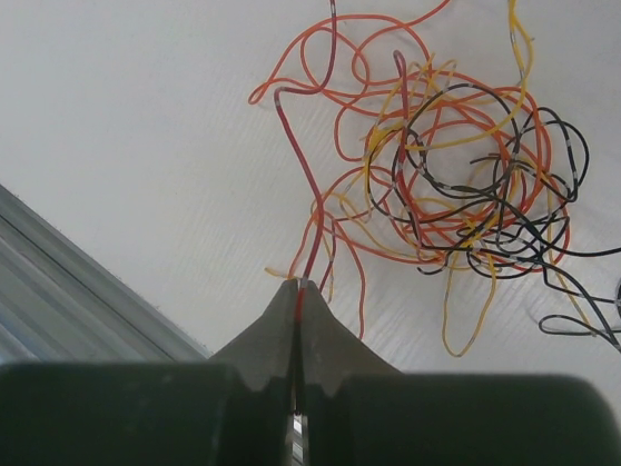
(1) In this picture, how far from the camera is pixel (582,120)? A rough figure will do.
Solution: Roughly 22 centimeters
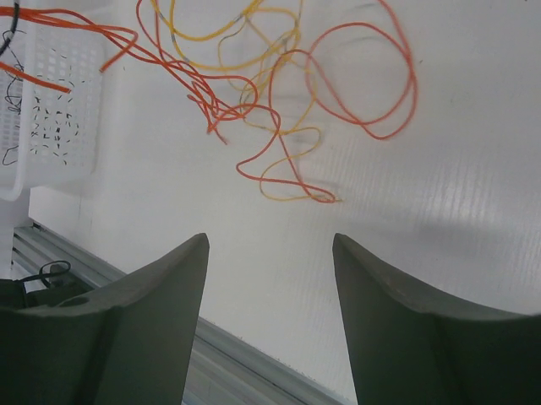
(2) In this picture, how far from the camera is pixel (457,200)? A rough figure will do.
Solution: Roughly 22 centimeters
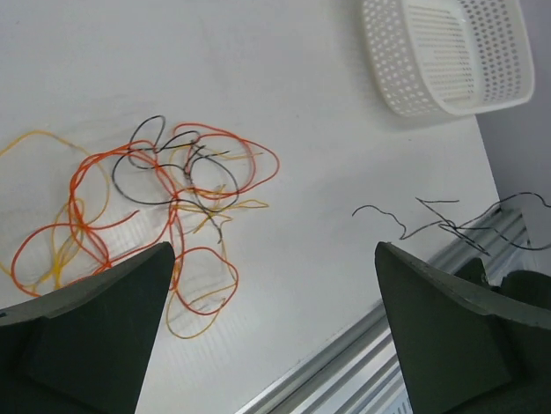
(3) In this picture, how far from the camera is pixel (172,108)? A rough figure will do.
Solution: Roughly 33 centimeters
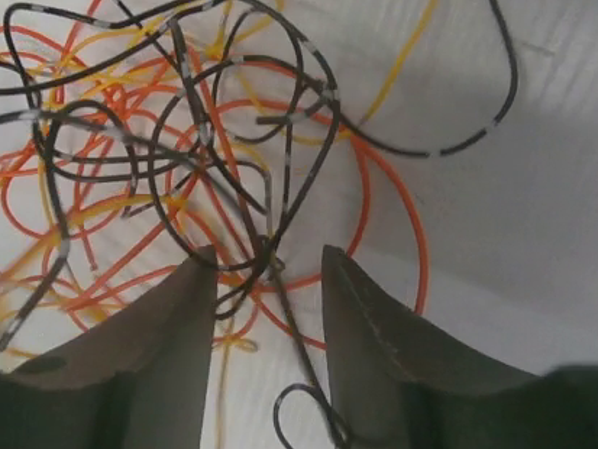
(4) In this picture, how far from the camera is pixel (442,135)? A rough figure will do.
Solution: Roughly 14 centimeters
